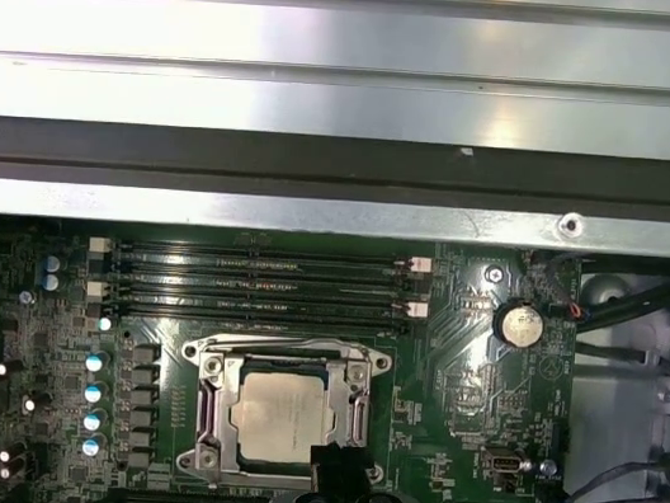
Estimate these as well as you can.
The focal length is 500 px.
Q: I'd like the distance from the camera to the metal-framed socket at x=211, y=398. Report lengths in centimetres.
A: 24.1 centimetres
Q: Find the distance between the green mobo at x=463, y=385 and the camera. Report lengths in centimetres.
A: 25.3 centimetres
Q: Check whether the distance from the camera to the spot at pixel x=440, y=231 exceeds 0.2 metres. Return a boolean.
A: false
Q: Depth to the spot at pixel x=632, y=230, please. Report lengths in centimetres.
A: 10.2 centimetres
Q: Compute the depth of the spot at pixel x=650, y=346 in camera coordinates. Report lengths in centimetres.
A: 27.6 centimetres
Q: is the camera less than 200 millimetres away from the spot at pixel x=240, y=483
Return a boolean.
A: false
